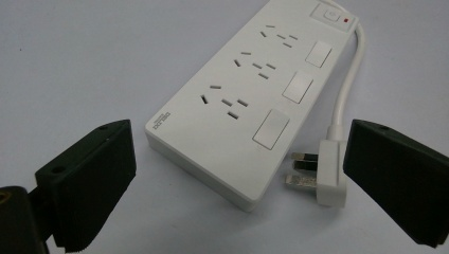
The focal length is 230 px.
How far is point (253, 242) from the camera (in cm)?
14.2
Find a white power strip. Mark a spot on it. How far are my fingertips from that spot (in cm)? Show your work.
Where the fingertips would meet: pixel (245, 131), depth ≈ 11.2 cm
White power strip: pixel (223, 129), depth ≈ 15.1 cm
Forward = object depth − fingertip depth = 15.1 − 11.2 = 3.9 cm
Right of the fingertips ≈ -1.0 cm
Down from the fingertips ≈ 0.0 cm
Straight-line distance = √(forward² + right² + down²) = √(3.9² + (-1.0)² + 0.0²) = 4.0 cm
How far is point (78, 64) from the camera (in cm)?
20.3
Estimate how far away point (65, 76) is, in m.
0.195
